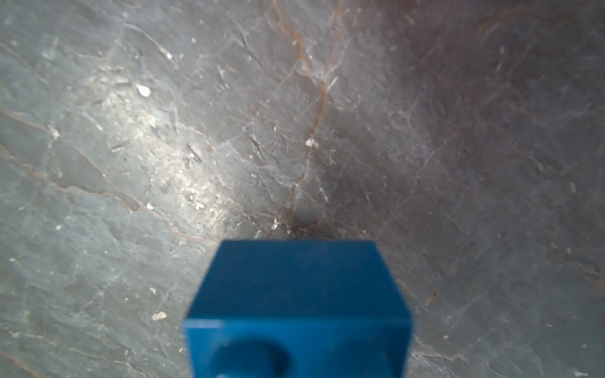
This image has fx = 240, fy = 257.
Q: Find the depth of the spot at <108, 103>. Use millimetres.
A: 75
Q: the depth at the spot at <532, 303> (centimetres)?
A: 11.4
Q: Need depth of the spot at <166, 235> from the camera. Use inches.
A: 3.6
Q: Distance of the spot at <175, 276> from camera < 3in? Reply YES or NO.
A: NO
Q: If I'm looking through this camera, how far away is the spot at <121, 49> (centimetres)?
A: 7.0
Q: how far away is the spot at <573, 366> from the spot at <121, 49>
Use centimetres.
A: 23.9
